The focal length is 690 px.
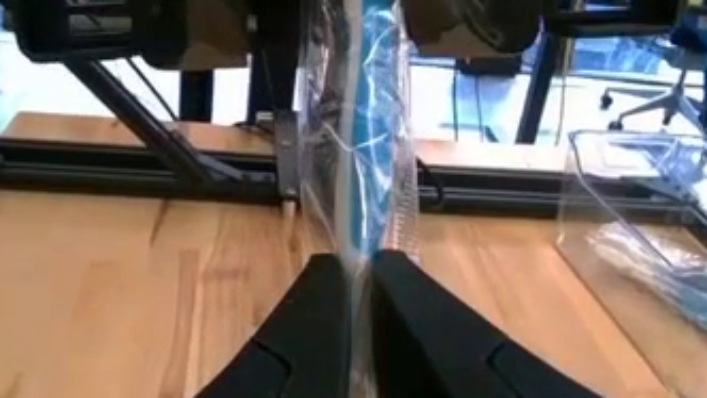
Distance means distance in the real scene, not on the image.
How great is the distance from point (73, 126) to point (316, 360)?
0.714 metres

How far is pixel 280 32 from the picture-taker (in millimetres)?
192

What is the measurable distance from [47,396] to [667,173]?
0.653 m

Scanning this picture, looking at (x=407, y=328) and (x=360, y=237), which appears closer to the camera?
(x=407, y=328)

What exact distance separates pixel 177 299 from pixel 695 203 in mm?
538

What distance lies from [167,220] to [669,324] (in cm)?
42.8

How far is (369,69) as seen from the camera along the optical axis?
0.378 feet

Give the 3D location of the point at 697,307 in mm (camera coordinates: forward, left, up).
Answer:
(590, -279, -88)

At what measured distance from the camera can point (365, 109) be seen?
11.4cm

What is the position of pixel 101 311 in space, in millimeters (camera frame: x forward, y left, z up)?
(488, 182, -81)

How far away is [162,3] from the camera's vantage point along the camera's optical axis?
16.2cm

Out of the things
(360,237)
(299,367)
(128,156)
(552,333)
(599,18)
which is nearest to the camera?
(299,367)

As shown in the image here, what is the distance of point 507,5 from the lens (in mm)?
166

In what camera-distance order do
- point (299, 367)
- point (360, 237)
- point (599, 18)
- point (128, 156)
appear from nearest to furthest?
point (299, 367), point (360, 237), point (599, 18), point (128, 156)

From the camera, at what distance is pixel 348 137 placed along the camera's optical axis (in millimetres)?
113

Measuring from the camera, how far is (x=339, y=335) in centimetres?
7.6

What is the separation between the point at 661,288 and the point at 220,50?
542mm

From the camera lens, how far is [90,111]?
75.2 centimetres

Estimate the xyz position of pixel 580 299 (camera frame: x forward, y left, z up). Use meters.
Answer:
(0.598, -0.188, -0.083)

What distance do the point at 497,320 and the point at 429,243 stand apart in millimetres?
108

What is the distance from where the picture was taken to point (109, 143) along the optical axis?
2.244ft

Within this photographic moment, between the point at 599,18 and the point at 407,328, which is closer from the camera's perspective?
the point at 407,328

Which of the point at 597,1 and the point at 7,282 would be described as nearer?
the point at 597,1
